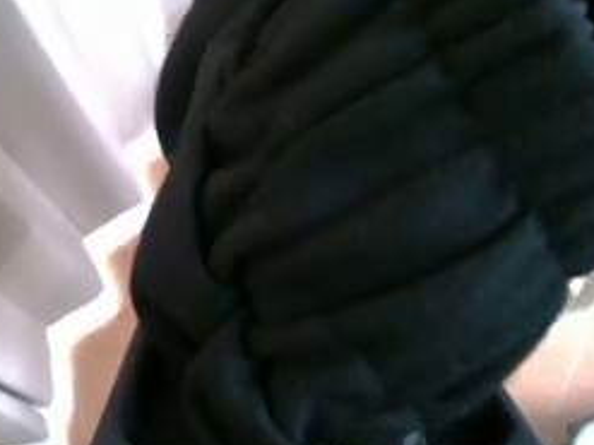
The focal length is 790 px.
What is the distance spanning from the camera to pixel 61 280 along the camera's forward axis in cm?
123.0

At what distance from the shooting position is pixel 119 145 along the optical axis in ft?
4.06

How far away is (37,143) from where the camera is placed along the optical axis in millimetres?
1033

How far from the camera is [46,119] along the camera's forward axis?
1030 millimetres

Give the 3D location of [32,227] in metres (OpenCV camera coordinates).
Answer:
(-0.380, 0.007, 1.090)

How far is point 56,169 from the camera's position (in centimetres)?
110.0

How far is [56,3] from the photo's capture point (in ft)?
3.18

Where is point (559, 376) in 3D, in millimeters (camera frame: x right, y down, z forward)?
(417, 248, 1271)

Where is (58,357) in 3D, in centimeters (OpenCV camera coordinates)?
(-41.7, 23.6, 132.4)

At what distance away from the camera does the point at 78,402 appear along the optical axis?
1.30m

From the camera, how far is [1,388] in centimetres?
114.9

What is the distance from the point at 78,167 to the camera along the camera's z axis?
3.776 feet
